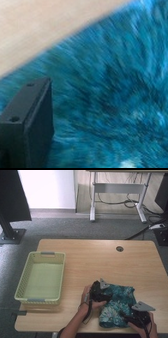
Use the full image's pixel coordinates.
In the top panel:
Question: What is the Euclidean distance between the surface at (x=98, y=16) and the surface at (x=88, y=106) in millimeters?
Answer: I'd say 70 mm.

Question: What is the Euclidean distance between the surface at (x=165, y=106) and the surface at (x=30, y=102) in millimeters?
Answer: I'd say 71 mm.

Question: What is the Euclidean distance between the surface at (x=41, y=90) and the surface at (x=89, y=155) in millimeters?
Answer: I'd say 32 mm.

